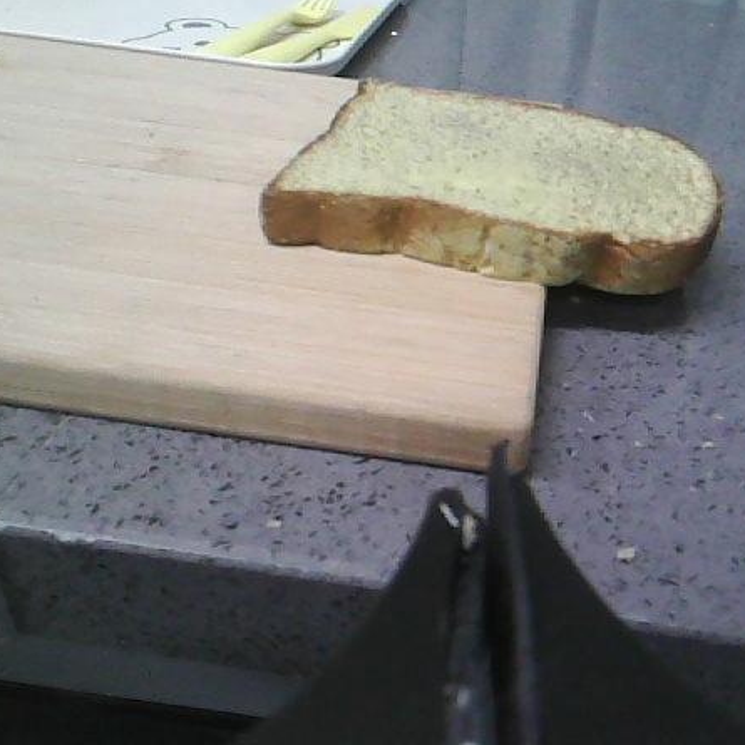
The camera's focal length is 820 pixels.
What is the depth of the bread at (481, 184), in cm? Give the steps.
Physical size: about 14.2 cm
Edges: (297, 156), (719, 221)
Apparent size = sqrt((719 - 297)^2 + (221 - 156)^2) = 427 px
Depth = focal length * physical size / apparent size = 820 * 14.2 / 427 = 27.3 cm
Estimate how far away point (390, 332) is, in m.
0.23
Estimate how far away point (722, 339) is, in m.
0.27
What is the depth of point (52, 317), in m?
0.22
